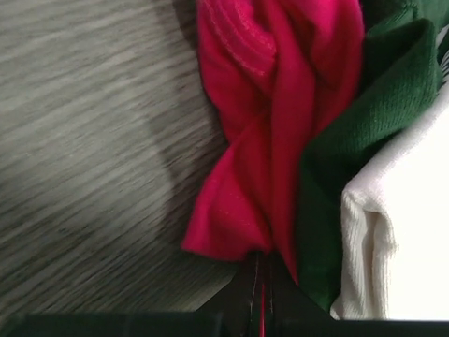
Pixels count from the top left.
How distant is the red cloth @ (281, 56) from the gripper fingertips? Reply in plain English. 8.3 centimetres in a straight line.
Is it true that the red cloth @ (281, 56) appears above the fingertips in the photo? Yes.
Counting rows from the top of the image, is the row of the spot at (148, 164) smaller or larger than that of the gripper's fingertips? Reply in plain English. The row number is smaller for the spot at (148, 164).
